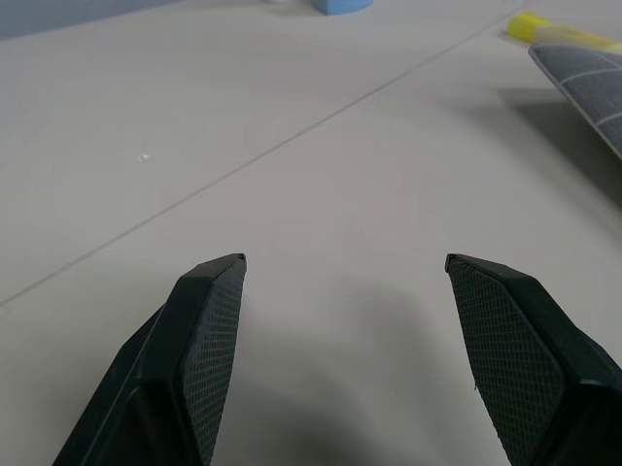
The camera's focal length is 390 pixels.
[request] Depth of pixel [81, 253] from the viewer?
[reply] 17.1 cm
[request] Is pixel [493, 156] less than 10 cm out from the lens? Yes or no?
[reply] No
[request] How far does the camera sit from pixel [270, 140]?
[reply] 24.0 cm
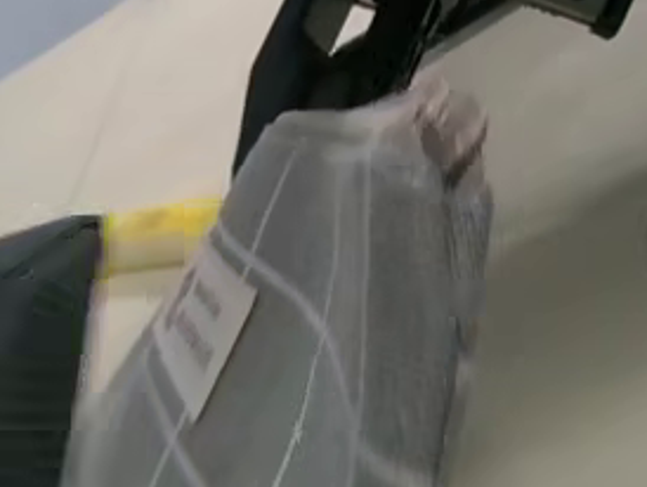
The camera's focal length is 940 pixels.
[request] Depth of pixel [204, 294] from the viewer?
[reply] 18.4 cm
[request] Is pixel [53, 431] less than 6.2 cm out from the lens? Yes or no?
[reply] No
[request] How far does the camera sit from pixel [293, 119]?
[reply] 16.2 cm
